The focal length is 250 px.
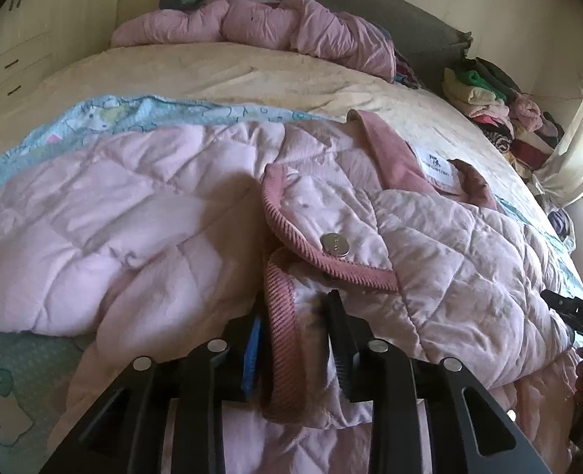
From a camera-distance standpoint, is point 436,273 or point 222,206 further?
point 222,206

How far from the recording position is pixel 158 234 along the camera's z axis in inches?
4.61

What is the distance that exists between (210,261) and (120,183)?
0.08 metres

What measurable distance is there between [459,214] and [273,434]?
0.19 meters

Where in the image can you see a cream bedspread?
(254,75)

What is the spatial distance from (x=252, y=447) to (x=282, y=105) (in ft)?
1.37

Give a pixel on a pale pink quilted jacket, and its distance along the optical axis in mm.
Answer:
(133, 208), 120 mm

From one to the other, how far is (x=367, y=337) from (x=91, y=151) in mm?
224

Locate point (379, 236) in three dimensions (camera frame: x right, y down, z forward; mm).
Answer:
(50, 0, 135)

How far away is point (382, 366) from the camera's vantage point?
6.5cm

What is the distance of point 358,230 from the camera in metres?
0.13

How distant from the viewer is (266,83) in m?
0.44

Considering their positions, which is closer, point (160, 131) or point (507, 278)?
point (507, 278)

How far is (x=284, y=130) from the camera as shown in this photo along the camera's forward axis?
0.22 m

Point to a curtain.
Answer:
[578, 123]

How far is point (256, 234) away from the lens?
13.8cm

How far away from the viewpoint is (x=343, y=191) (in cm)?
15.3

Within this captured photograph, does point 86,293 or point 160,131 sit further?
point 160,131

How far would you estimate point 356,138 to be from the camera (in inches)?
9.05

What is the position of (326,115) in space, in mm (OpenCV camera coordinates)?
(57, -203, 376)
